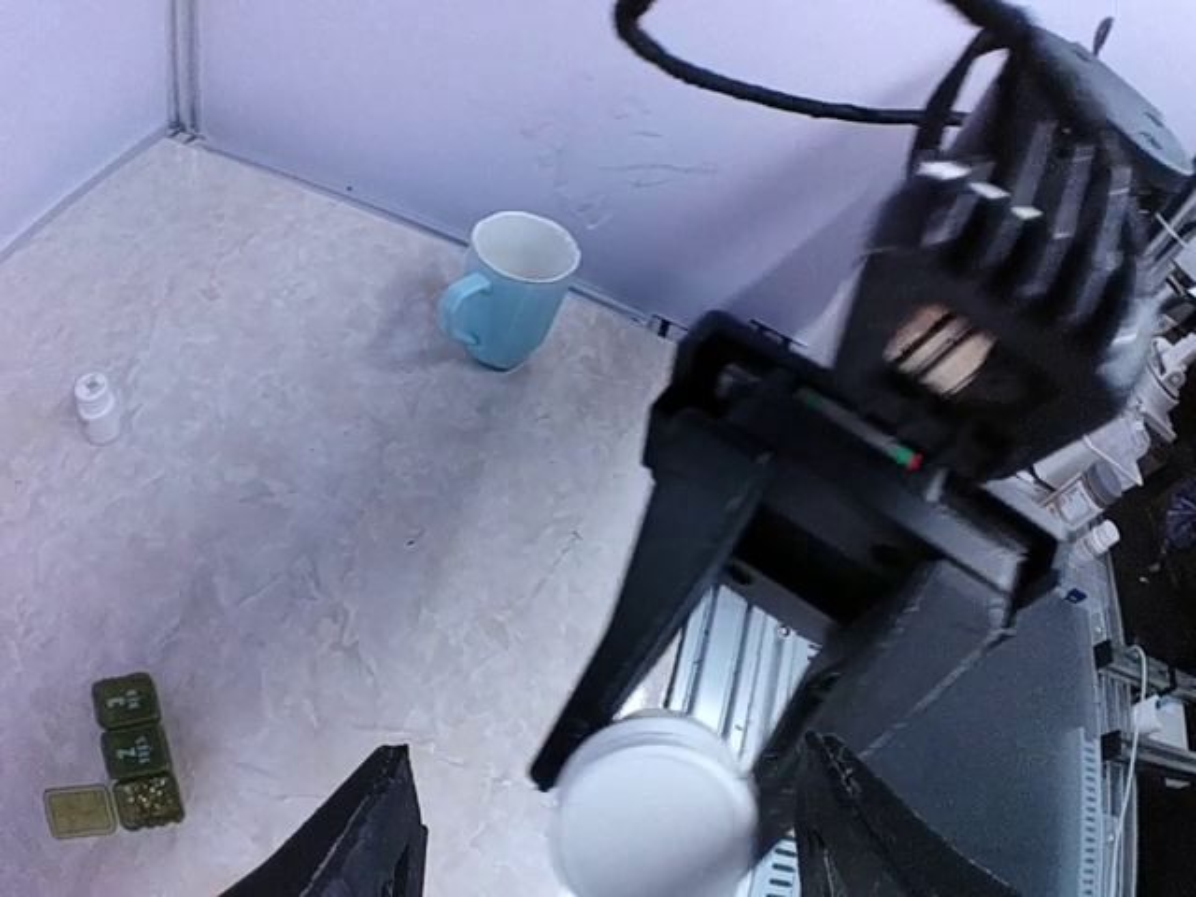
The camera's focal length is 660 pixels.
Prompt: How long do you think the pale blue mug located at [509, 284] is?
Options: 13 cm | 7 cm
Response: 13 cm

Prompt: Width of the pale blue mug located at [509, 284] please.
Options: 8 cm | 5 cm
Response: 8 cm

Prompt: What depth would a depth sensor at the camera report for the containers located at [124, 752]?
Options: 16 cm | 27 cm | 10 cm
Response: 27 cm

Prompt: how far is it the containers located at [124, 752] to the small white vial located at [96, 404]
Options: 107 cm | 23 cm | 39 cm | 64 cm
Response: 23 cm

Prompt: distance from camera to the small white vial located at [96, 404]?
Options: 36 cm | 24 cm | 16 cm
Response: 36 cm

